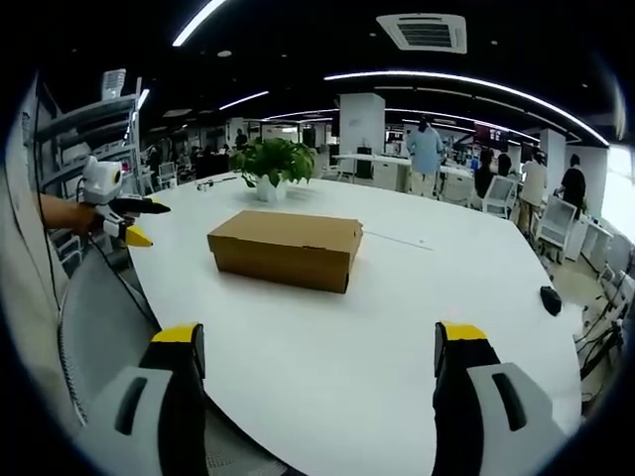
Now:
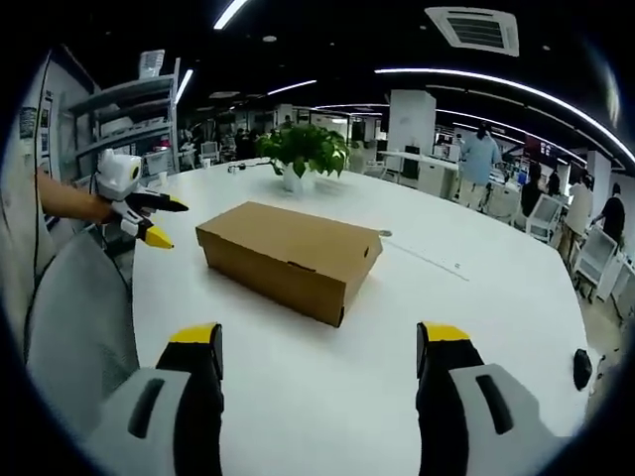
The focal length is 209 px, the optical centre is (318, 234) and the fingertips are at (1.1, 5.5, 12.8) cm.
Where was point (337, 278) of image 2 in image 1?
[343, 250]
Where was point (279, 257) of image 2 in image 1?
[294, 244]
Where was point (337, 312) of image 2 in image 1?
[343, 281]
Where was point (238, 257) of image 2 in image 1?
[253, 253]
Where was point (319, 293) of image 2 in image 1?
[327, 267]
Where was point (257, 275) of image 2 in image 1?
[269, 265]
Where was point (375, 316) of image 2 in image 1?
[368, 283]
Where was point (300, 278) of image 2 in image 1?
[309, 258]
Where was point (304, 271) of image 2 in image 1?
[315, 250]
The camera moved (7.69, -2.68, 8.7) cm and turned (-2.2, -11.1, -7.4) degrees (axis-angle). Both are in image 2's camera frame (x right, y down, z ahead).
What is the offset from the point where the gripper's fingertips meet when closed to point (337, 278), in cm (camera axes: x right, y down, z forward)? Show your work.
Match in image 1: (343, 250)
Lens distortion: small
Without the rotation = (343, 250) rotated by (2.2, 11.1, 7.4) degrees = (383, 248)
Parallax in x = 383 − 337 = 46 px
Pixels from centre = 383 − 318 = 65 px
Depth = (focal length × move right − pixels from centre × move ahead) / parallax = (209 × 7.69 − 65 × 8.7) / 46 = (1607.21 − 565.5) / 46 = 1041.71 / 46 = 22.6 cm
Right of the camera = (x − centre x) × depth / focal length = (337 − 318) × 22.6 / 209 = 2.1 cm
Down from the camera = (y − centre y) × depth / focal length = (278 − 234) × 22.6 / 209 = 4.8 cm
From the fingertips = (right, down, depth) − fingertips = (2.1, 4.8, 22.6) − (1.1, 5.5, 12.8) = (1.0, -0.7, 9.8) cm
Between the fingers? no
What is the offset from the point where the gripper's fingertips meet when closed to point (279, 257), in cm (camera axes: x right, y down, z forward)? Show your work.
Match in image 1: (294, 244)
Lens distortion: small
Without the rotation = (294, 244) rotated by (2.2, 11.1, 7.4) degrees = (334, 235)
Parallax in x = 334 − 279 = 55 px
Pixels from centre = 334 − 318 = 16 px
Depth = (focal length × move right − pixels from centre × move ahead) / parallax = (209 × 7.69 − 16 × 8.7) / 55 = (1607.21 − 139.2) / 55 = 1468.01 / 55 = 26.7 cm
Right of the camera = (x − centre x) × depth / focal length = (279 − 318) × 26.7 / 209 = -5.0 cm
Down from the camera = (y − centre y) × depth / focal length = (257 − 234) × 26.7 / 209 = 2.9 cm
From the fingertips = (right, down, depth) − fingertips = (-5.0, 2.9, 26.7) − (1.1, 5.5, 12.8) = (-6.1, -2.6, 13.9) cm
Between the fingers? no
